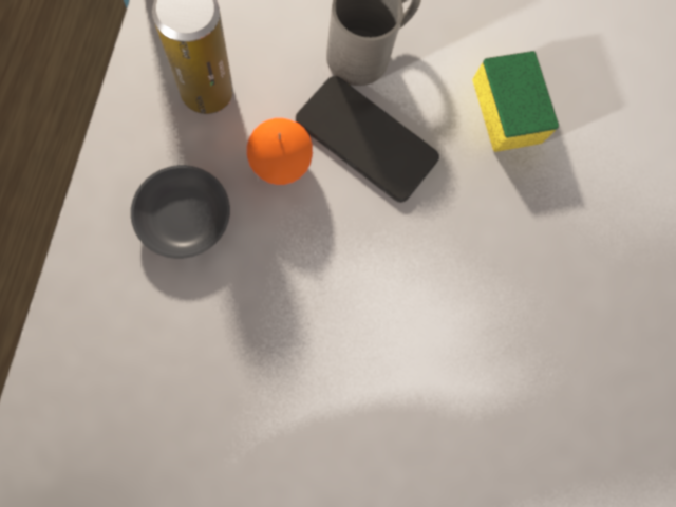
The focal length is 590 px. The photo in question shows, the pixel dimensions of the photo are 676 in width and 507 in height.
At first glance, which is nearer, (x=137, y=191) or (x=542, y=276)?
(x=137, y=191)

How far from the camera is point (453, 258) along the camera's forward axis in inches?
22.69

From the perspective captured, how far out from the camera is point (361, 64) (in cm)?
57.3

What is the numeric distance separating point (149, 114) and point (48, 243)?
0.76 metres

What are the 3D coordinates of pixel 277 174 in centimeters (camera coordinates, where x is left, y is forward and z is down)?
(5.6, 53.7, -7.2)

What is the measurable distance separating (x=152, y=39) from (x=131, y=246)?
0.720 ft

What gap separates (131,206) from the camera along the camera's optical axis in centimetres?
54.1

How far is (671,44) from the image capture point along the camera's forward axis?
656 millimetres

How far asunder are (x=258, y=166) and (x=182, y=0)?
0.490 feet

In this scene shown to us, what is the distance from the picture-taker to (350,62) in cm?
57.3

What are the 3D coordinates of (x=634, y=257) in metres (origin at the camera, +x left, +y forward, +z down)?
(-0.298, 0.593, 0.004)

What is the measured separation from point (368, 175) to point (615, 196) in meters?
0.26

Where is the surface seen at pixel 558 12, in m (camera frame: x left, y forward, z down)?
(-0.244, 0.653, -0.268)

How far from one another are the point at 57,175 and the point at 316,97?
31.78 inches

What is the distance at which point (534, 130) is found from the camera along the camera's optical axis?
0.57 meters

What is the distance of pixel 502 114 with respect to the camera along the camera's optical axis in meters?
0.57

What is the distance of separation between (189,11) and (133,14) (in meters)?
0.18

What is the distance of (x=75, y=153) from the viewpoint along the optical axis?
4.101ft

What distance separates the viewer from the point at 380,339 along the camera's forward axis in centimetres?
55.2
